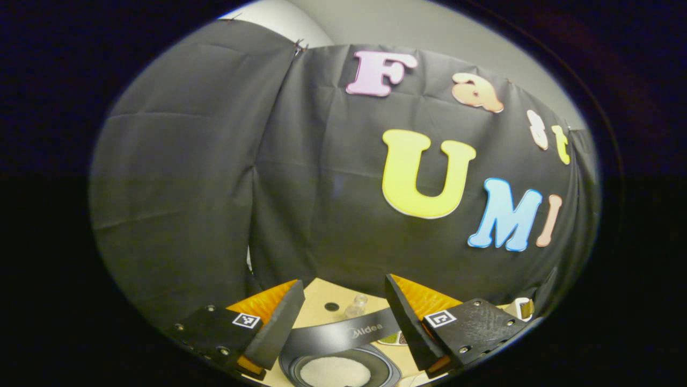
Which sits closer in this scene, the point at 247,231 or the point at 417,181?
the point at 417,181

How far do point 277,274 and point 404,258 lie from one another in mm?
668

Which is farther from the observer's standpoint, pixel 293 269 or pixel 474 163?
pixel 293 269

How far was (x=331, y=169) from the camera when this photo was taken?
67.1 cm

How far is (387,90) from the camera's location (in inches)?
22.71

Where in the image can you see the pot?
[335, 372]

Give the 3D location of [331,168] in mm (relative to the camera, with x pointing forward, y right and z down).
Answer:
(671, -54, -135)

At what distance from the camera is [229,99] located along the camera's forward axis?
1.563ft

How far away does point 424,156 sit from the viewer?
57.5cm

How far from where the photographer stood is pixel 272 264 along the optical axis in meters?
0.801

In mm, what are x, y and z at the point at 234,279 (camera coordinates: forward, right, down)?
(655, -567, 475)

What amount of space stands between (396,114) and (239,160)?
0.691 meters

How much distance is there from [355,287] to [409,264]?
0.280 meters

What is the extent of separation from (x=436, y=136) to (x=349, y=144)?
0.350 metres

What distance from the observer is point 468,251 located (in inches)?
21.85

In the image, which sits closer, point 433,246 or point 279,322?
point 279,322

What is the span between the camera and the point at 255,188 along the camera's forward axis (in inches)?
28.87

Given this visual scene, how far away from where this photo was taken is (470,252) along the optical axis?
55.3cm
